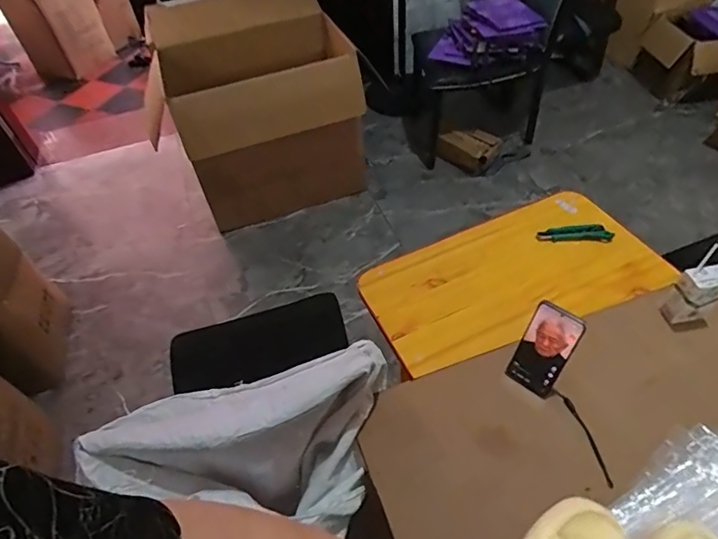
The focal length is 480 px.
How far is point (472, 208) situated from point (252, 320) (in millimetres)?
1199

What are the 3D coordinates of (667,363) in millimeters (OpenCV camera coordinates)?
(542, 166, 852)

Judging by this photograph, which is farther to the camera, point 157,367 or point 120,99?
point 120,99

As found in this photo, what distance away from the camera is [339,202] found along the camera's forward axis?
2.120m

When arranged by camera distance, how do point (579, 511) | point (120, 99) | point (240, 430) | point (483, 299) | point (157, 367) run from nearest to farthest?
point (579, 511) < point (240, 430) < point (483, 299) < point (157, 367) < point (120, 99)

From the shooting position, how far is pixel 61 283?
203.1cm

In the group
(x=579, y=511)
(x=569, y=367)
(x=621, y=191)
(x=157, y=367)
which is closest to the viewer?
(x=579, y=511)

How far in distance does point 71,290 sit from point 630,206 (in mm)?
2388

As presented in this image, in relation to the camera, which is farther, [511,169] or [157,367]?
[511,169]

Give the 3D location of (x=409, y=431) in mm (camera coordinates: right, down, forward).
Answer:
(83, 268, 801)

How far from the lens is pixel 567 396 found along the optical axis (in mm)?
802

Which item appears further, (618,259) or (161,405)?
(618,259)

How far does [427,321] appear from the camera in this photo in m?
0.963

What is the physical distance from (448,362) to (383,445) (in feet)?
0.677

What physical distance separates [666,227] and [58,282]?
2552mm

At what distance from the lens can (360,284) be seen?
1016 mm

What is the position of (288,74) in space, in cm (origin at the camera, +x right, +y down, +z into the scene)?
(-23.8, -65.9, 163.8)

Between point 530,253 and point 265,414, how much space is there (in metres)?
0.677

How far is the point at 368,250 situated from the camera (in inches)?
83.41

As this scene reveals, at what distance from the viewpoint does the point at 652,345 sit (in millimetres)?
874

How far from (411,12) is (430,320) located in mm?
2018

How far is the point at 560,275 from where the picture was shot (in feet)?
3.330

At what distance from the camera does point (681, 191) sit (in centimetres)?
216.1
